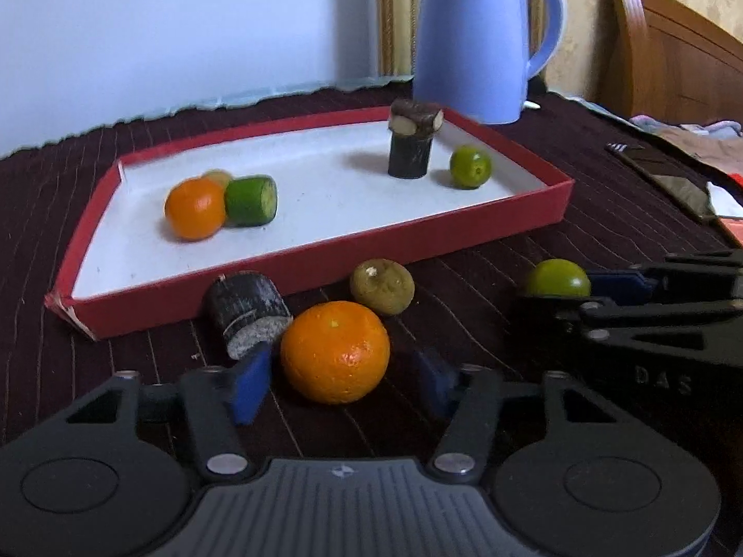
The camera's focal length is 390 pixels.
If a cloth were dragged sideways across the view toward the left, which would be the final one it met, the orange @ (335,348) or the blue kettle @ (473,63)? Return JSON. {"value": "the orange"}
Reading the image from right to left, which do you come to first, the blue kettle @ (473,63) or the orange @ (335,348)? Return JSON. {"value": "the blue kettle"}
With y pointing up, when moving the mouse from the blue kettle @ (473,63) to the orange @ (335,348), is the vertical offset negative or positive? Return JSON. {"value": "negative"}
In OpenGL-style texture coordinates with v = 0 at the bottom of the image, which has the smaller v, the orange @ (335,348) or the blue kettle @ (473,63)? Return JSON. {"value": "the orange"}
